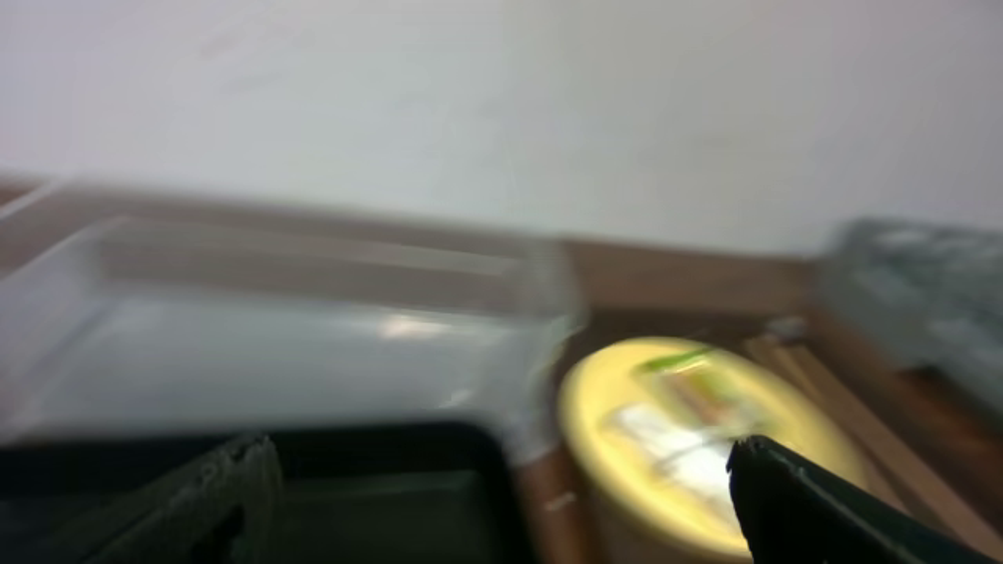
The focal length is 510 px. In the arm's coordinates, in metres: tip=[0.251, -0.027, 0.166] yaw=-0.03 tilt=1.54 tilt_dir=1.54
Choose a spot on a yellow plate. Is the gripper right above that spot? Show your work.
Yellow plate: pixel (601, 389)
Spot straight below the gripper: below the picture
Offset right in the picture ≈ 0.099 m
Offset up in the picture ≈ 0.228 m
Picture right, in the arm's axes = (cos(yaw), sin(yaw)) = (cos(-0.03), sin(-0.03)) = (1.000, -0.030)
Picture up, in the arm's axes = (-sin(yaw), cos(yaw)) = (0.030, 1.000)
Move = offset right × picture right + offset up × picture up = 0.099 × (1.000, -0.030) + 0.228 × (0.030, 1.000) = (0.106, 0.225) m
New position = tip + move = (0.251, -0.027) + (0.106, 0.225) = (0.357, 0.198) m
Distance to move = √(0.106² + 0.225²) = 0.249 m
Lined up (within 0.02 m)? 0.249 ≥ 0.02, so no
